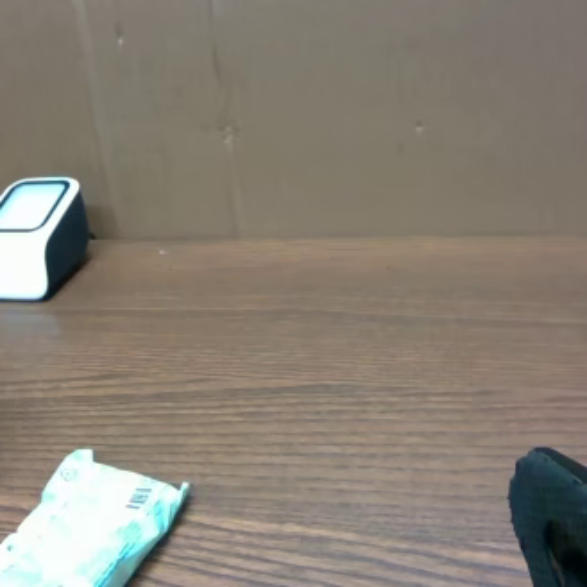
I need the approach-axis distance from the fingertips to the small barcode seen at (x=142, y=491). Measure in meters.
I'd say 0.158 meters.
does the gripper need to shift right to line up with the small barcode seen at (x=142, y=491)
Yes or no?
No.
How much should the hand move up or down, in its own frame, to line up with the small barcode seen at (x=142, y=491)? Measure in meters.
Go 0.168 meters down.
